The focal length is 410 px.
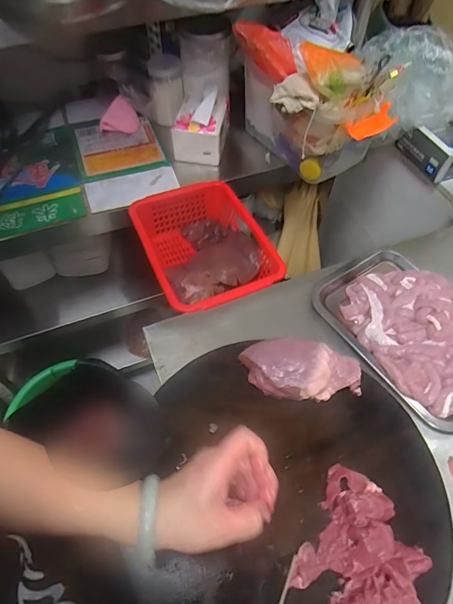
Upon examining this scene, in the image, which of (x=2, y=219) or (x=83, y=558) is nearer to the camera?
(x=83, y=558)

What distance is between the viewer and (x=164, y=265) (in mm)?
732

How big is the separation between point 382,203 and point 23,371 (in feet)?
3.423

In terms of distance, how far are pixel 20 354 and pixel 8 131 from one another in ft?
1.889

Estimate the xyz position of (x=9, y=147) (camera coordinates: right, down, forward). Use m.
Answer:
(-0.414, -0.294, 0.756)

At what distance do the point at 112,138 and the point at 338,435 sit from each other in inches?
26.92

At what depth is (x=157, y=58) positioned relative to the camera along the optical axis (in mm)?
763

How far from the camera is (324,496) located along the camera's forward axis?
42.2cm

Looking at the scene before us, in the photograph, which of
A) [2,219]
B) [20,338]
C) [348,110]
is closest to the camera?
[348,110]

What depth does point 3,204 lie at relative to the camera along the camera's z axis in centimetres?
69.8

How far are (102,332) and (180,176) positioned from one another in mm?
562

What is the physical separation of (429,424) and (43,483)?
42.4 cm

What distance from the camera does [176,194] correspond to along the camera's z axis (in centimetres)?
71.6

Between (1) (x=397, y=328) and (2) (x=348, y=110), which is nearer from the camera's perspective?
(1) (x=397, y=328)

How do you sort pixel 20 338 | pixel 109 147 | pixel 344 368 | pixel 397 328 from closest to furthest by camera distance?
1. pixel 344 368
2. pixel 397 328
3. pixel 109 147
4. pixel 20 338

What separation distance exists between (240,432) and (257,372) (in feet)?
0.404

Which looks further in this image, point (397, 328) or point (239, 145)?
point (239, 145)

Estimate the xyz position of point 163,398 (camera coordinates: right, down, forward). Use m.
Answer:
(-0.075, 0.114, 0.483)

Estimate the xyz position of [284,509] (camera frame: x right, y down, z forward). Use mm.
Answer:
(58, 207, 415)

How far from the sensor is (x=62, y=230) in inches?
27.30

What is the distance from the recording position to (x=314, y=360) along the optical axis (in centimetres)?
46.4

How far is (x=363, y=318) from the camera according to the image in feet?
1.823

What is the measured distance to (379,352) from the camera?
53.2cm
